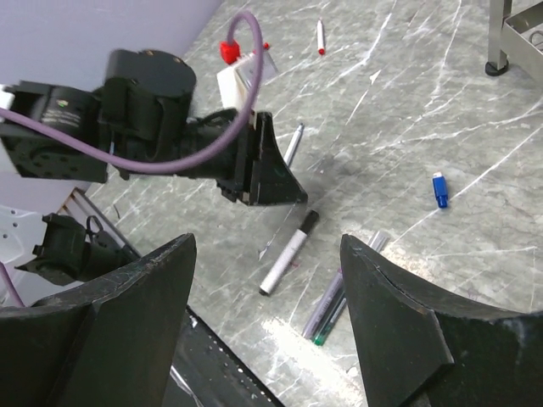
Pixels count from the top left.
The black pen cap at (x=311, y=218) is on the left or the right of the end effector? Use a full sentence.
Relative to the gripper, the black pen cap at (x=311, y=218) is on the right.
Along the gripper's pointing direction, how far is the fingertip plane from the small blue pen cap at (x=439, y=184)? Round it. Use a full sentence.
Measured along the approach axis, the fingertips are short of the small blue pen cap at (x=439, y=184) by 0.16 m.
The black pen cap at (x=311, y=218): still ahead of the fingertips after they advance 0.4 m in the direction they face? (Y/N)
N
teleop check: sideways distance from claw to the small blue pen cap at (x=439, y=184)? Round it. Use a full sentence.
Laterally, the small blue pen cap at (x=439, y=184) lies away from the gripper tips by 0.18 m to the right.
